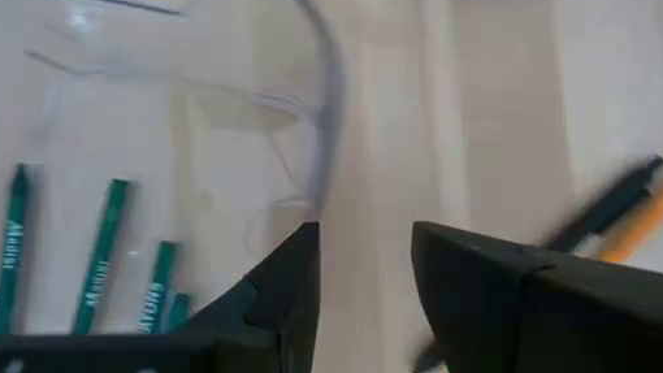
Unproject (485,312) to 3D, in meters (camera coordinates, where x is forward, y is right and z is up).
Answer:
(0.073, 0.026, -0.022)

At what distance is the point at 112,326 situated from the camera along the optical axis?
20.9 centimetres

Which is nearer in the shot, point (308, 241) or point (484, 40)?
point (308, 241)

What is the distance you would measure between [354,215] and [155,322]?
4.25 inches

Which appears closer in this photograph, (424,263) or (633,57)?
(424,263)

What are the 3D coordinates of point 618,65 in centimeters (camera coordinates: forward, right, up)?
(19.2, 13.4, 5.7)

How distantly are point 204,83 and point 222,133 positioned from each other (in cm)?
2.7

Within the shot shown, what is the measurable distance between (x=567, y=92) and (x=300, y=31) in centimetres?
13.0

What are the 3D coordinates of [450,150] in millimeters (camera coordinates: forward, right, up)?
(198, 56, 17)

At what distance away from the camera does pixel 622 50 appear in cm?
19.2

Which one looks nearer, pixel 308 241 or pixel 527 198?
pixel 308 241

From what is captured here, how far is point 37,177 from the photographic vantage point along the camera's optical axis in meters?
0.21

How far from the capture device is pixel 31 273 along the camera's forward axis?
21.2cm

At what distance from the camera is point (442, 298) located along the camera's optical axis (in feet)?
0.30

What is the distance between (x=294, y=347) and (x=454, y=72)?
166 millimetres

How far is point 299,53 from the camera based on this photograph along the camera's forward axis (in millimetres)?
205

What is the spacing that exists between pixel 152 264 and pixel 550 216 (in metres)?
0.19

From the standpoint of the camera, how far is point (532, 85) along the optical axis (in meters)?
0.20

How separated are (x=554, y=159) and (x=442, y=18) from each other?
85 mm

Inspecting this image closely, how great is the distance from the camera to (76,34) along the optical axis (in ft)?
0.70

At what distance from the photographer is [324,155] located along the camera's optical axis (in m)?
0.20
